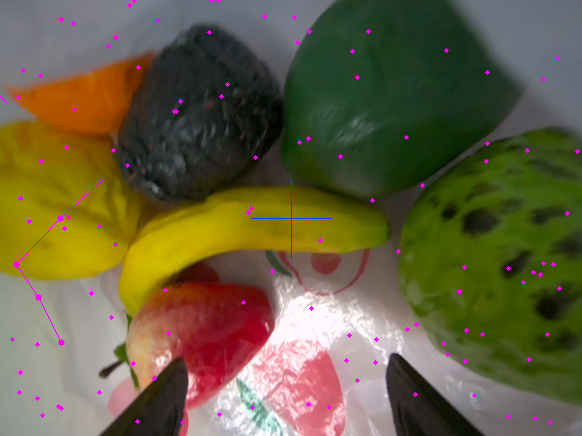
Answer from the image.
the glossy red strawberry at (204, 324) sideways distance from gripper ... 1.4 inches left
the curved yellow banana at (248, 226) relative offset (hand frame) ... 0.5 inches left / 1.6 inches up / 1.2 inches forward
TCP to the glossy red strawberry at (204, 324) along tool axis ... 0.7 inches
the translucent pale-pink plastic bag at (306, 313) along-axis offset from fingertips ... 1.7 inches
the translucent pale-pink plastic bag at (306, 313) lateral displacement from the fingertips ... 0.6 inches right
